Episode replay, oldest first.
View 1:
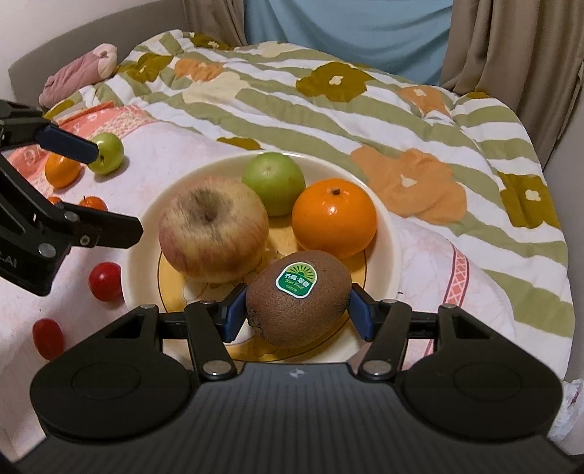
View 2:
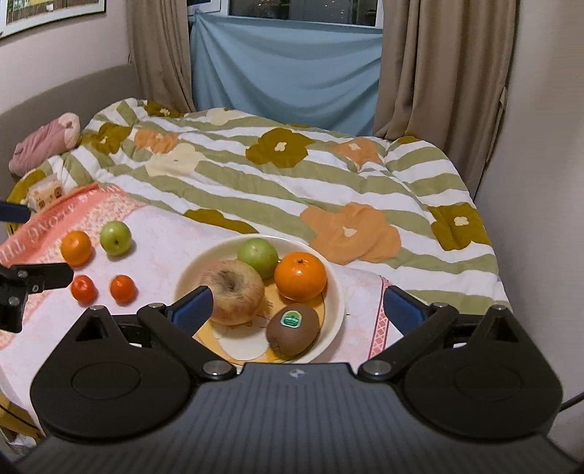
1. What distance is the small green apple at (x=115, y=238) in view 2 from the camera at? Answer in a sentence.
The depth of the small green apple at (x=115, y=238) in view 2 is 35.0 centimeters.
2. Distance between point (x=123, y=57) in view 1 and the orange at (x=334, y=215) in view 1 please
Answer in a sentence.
The direct distance between point (x=123, y=57) in view 1 and the orange at (x=334, y=215) in view 1 works out to 151.2 centimeters.
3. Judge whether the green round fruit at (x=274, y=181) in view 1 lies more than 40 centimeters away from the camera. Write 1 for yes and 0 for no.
0
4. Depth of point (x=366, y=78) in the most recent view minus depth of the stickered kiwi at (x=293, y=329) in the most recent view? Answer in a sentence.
Point (x=366, y=78) in the most recent view is more remote from the camera than the stickered kiwi at (x=293, y=329) in the most recent view by 102.6 centimeters.
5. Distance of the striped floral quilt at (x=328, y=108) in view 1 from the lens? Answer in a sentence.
From where the picture was taken, the striped floral quilt at (x=328, y=108) in view 1 is about 73.4 centimeters away.
